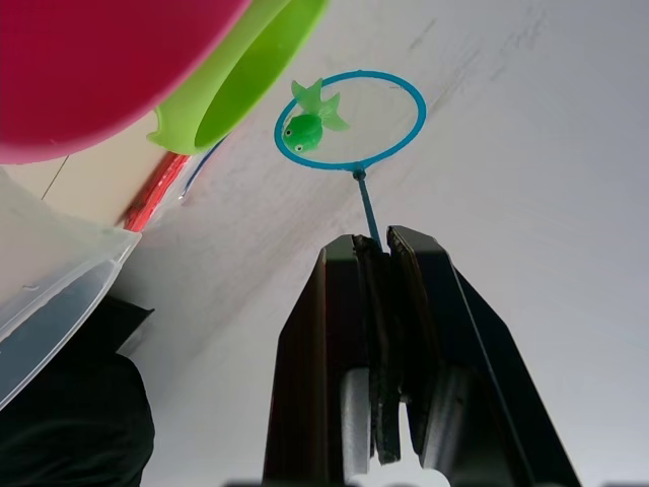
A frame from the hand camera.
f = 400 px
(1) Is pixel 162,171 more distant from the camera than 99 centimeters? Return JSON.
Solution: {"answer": false}
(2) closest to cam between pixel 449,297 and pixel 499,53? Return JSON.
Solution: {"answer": "pixel 449,297"}
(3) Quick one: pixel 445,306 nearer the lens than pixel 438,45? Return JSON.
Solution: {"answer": true}
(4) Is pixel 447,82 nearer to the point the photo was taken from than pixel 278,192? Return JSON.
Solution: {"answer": true}
